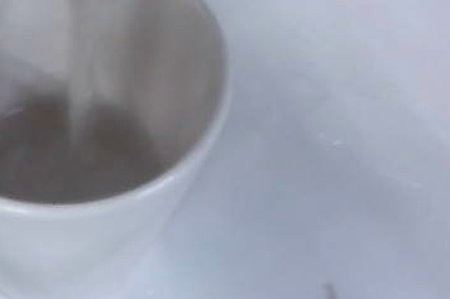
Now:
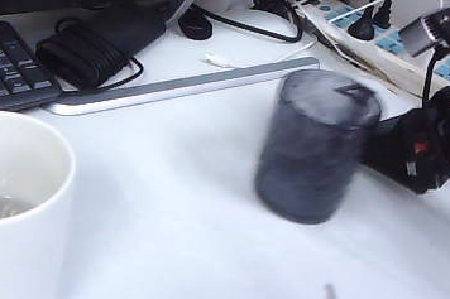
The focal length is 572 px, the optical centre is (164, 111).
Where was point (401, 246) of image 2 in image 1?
out of view
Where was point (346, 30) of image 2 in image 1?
out of view
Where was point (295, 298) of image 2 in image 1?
out of view
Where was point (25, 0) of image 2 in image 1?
out of view
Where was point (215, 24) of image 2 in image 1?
out of view
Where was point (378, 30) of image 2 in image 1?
out of view
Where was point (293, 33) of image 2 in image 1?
out of view
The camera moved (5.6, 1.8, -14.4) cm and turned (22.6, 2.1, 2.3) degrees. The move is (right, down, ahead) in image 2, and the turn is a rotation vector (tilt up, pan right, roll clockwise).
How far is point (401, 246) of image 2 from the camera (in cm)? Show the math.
In image 1: out of view, so can't triangulate
Estimated depth ≈ 44.4 cm
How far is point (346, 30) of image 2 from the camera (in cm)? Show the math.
In image 1: out of view, so can't triangulate
Estimated depth ≈ 78.5 cm
